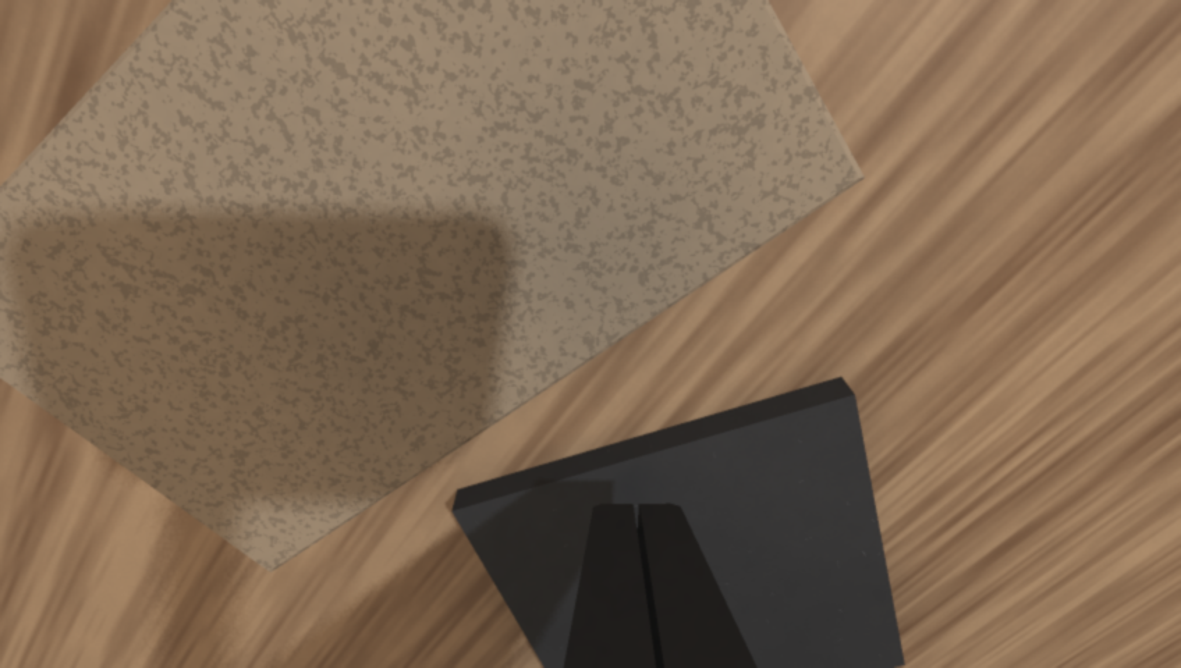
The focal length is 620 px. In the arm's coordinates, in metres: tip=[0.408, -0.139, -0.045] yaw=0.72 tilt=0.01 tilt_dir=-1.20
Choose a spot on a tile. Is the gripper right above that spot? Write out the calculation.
Tile: pixel (745, 512)
Spot straight below the gripper: (624, 426)
Error right in the picture ≈ 0.027 m
Error up in the picture ≈ -0.018 m
Picture right, in the arm's axes = (cos(yaw), sin(yaw)) = (cos(0.72), sin(0.72)) = (0.752, 0.659)
Picture up, in the arm's axes = (-sin(yaw), cos(yaw)) = (-0.659, 0.752)
Move = error right · picture right + error up · picture up = 0.027 · (0.752, 0.659) + (-0.018) · (-0.659, 0.752) = (0.032, 0.004) m
Target = tip + move = (0.408, -0.139) + (0.032, 0.004) = (0.440, -0.135) m
Distance to move = √(0.032² + 0.004²) = 0.032 m
Lined up (within 0.02 m)? 0.032 ≥ 0.02, so no
